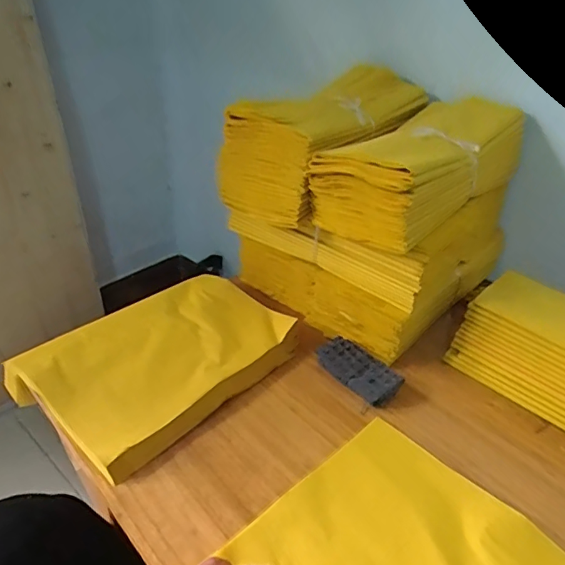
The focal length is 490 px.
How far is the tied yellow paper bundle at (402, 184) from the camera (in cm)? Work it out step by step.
Endpoints: (313, 222), (523, 129)
True span ~ 31.2 cm
Apparent span = sqrt((523 - 313)**2 + (222 - 129)**2) = 230 px
Depth = focal length * true span / apparent span = 490 * 31.2 / 230 = 66.5 cm
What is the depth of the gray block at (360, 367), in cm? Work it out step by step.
Endpoints: (321, 344), (393, 396)
True span ~ 11.3 cm
Apparent span = sqrt((393 - 321)**2 + (396 - 344)**2) = 89 px
Depth = focal length * true span / apparent span = 490 * 11.3 / 89 = 62.2 cm
